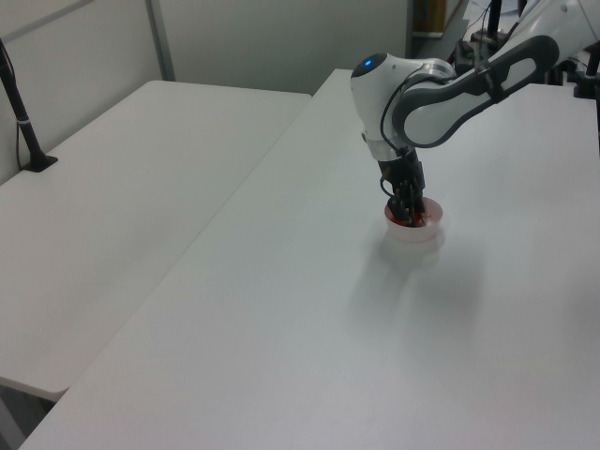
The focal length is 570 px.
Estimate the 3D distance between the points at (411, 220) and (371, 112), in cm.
25.6
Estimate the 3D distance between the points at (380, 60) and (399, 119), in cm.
12.2
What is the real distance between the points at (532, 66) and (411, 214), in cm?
38.0
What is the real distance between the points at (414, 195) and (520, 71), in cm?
38.5
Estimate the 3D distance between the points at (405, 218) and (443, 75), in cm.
28.8
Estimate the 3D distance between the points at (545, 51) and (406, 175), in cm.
33.4
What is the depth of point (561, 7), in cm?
81.1
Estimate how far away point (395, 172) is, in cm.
106.7
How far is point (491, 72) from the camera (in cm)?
83.9
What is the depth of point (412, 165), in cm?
106.7
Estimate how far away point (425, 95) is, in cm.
87.9
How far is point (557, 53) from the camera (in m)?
0.823
